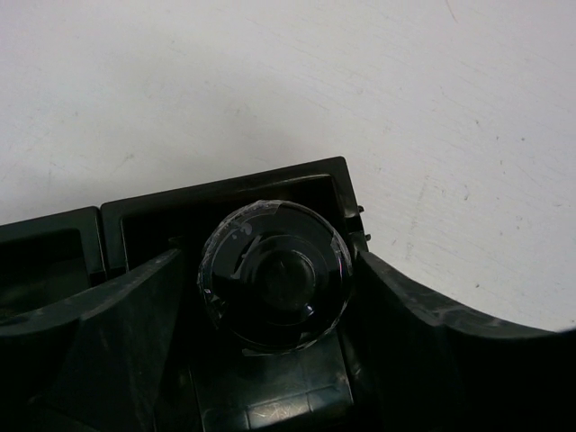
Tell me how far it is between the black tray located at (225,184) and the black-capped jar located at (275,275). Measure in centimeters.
6.1 cm.
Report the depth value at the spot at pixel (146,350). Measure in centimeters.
11.0 cm.
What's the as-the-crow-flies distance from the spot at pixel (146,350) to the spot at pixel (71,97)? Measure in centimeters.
22.1 cm.
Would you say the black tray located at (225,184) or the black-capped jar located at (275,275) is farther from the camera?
The black tray.
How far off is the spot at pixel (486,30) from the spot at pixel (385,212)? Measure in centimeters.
17.5 cm.
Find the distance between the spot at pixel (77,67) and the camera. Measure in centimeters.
25.7 cm.
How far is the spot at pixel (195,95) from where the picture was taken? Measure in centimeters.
25.8 cm.
